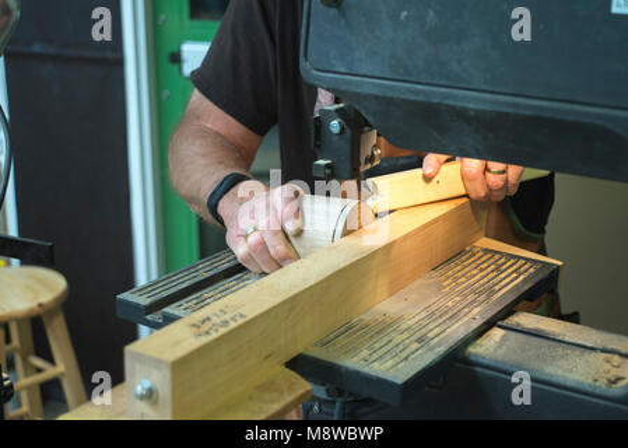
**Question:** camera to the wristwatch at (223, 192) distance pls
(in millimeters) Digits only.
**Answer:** 1545

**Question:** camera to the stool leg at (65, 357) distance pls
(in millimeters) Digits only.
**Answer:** 2469

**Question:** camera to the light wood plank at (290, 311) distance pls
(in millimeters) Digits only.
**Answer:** 1162

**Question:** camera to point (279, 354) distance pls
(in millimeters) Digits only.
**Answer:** 1154

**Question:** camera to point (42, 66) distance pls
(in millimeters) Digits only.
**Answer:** 2641

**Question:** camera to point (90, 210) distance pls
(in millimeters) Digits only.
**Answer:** 2732

